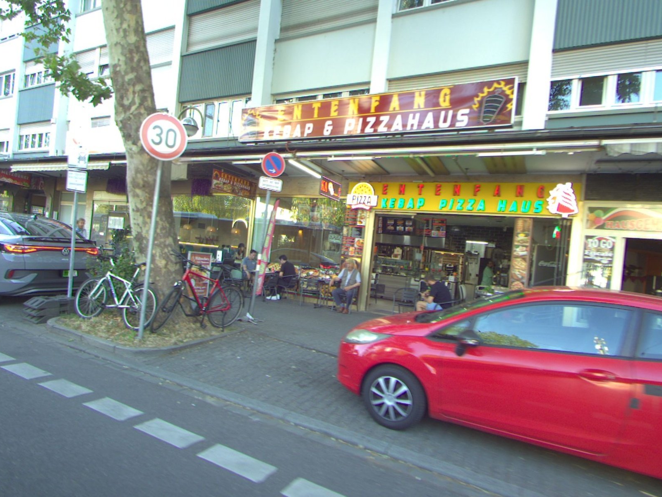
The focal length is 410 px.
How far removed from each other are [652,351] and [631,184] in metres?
6.03

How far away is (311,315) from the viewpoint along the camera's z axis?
9.04m

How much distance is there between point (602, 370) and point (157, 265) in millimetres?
5484

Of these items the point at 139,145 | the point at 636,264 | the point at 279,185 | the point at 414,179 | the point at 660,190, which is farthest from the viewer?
the point at 636,264

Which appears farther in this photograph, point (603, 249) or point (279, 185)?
point (279, 185)

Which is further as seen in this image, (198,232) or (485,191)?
(198,232)

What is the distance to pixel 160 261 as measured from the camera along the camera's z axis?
6.00m

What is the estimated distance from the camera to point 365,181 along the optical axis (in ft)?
34.1

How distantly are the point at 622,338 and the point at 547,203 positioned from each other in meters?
5.79

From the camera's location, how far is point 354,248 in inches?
413

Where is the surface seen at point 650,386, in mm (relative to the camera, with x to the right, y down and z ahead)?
(2305, 960, 3066)

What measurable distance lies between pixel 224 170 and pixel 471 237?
8.86m

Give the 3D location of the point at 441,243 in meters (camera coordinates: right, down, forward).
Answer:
(3.82, -0.16, 14.50)

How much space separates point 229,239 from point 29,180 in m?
8.88

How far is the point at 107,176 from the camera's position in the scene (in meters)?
14.7

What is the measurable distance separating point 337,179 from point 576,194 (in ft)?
17.4

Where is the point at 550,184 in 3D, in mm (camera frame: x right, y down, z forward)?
(4426, -1238, 8592)

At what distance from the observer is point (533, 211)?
28.4 ft

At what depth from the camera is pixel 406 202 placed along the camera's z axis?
9888 millimetres

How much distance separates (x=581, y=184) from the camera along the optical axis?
8359mm

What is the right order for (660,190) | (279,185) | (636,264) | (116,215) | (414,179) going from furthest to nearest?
(116,215)
(636,264)
(279,185)
(414,179)
(660,190)

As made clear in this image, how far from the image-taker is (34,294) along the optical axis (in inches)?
265

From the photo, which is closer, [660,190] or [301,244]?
[660,190]
